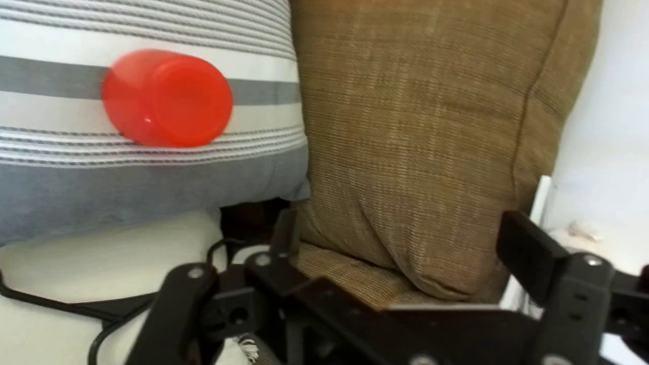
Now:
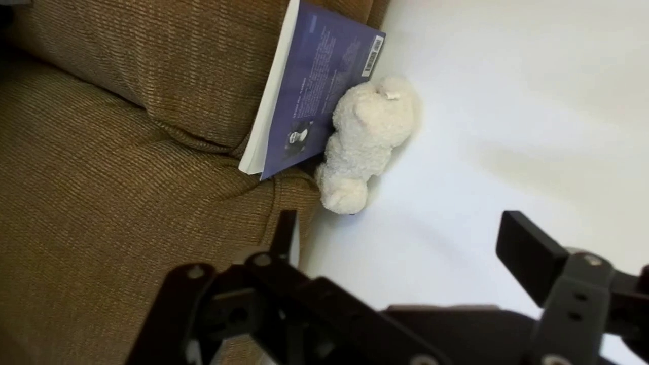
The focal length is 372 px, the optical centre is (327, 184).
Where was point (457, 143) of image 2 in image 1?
out of view
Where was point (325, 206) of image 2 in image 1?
hidden
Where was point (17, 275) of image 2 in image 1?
out of view
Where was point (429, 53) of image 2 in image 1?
[606, 197]
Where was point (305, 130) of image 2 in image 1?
hidden
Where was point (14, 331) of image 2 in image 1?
out of view
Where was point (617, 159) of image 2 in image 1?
out of view
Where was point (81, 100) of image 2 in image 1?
[334, 264]
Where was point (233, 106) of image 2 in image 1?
[482, 259]
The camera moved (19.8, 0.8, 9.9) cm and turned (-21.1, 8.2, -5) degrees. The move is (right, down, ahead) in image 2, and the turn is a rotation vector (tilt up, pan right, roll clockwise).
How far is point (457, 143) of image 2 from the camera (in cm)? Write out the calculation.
Match in image 1: out of view, so can't triangulate
Estimated depth ~ 43.5 cm
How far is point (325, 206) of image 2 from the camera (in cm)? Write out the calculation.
Match in image 1: hidden, so can't triangulate
Estimated depth ~ 45.9 cm
